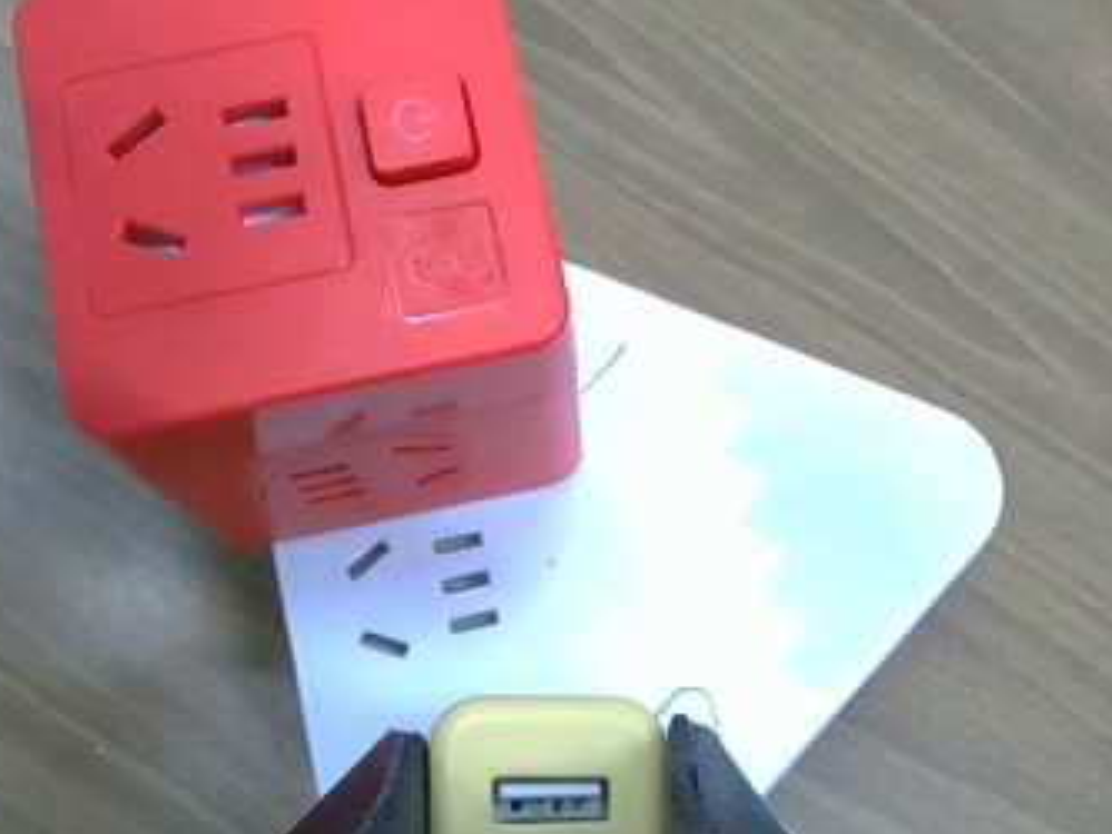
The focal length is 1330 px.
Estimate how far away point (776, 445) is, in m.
0.211
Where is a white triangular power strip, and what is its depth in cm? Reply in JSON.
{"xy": [773, 512], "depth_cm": 20.9}
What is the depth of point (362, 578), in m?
0.206
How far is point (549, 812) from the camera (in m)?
0.138
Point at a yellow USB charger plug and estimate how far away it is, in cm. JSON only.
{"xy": [542, 782], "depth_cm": 13.9}
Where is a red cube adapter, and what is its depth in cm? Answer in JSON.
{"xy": [292, 195], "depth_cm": 15.4}
